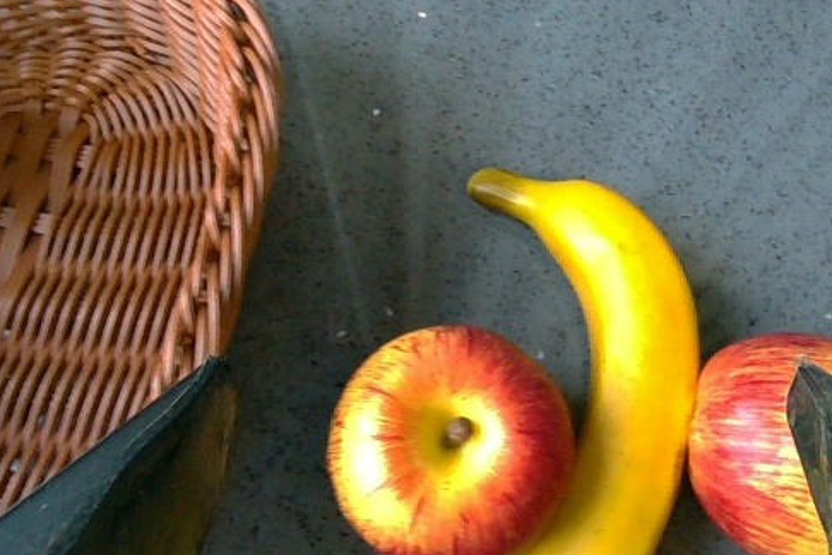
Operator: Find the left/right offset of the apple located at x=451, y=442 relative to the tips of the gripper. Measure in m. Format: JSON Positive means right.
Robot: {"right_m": -0.007}
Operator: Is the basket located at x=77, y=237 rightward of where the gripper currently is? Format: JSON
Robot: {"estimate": false}
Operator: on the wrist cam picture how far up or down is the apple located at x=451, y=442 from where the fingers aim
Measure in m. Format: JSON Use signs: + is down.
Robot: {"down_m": 0.077}
